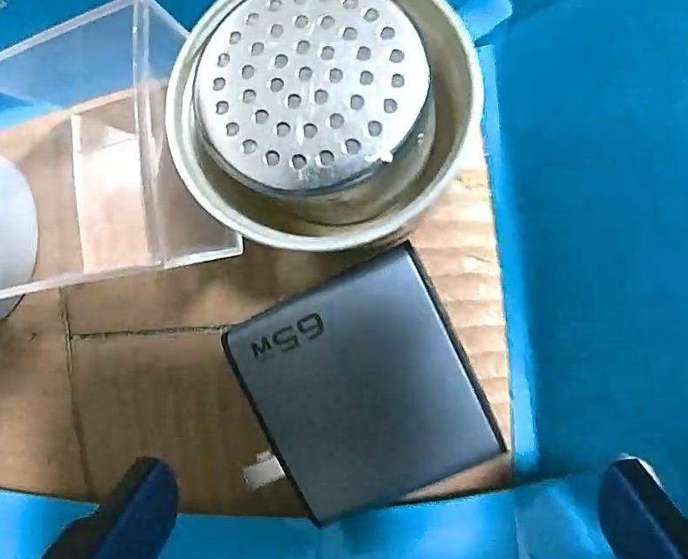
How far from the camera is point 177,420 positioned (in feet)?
0.748

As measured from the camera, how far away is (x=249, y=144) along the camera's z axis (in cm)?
14.2

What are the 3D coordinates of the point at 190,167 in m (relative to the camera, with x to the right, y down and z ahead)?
(-0.043, -0.032, 0.143)

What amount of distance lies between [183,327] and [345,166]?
126 millimetres

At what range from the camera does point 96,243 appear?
236mm

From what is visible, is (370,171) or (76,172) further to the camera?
(76,172)

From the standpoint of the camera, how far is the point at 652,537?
0.259 ft

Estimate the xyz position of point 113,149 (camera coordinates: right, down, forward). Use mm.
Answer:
(-111, -63, 235)

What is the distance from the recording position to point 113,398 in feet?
0.769

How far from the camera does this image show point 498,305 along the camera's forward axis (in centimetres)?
21.3

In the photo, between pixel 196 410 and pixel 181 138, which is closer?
pixel 181 138

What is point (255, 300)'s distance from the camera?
0.734 ft

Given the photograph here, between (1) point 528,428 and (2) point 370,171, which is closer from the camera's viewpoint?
(2) point 370,171

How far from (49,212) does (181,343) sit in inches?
3.87

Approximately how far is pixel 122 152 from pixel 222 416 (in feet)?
0.434

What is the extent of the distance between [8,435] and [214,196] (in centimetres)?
20.8

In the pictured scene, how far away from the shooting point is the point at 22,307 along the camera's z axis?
0.241 m

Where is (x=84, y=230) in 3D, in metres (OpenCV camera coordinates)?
(-0.126, -0.025, 0.236)

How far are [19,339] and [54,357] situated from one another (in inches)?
1.01

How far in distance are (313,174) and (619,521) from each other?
0.369ft

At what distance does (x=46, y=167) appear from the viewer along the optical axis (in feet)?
0.778
